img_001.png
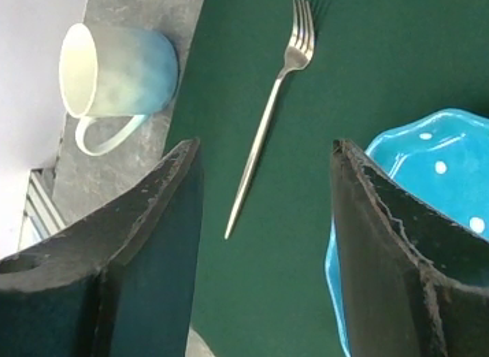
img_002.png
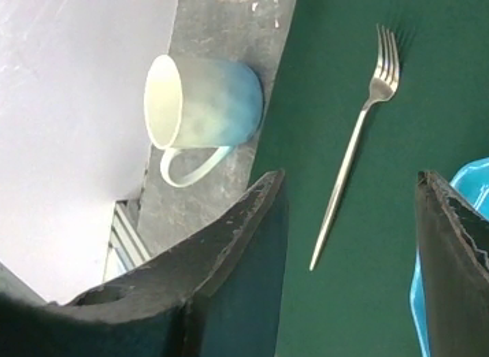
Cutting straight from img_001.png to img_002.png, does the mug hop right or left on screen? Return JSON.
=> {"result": "right"}
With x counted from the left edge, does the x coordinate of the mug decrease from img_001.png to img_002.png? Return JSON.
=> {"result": "no"}
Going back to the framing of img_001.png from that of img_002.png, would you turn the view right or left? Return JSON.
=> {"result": "right"}
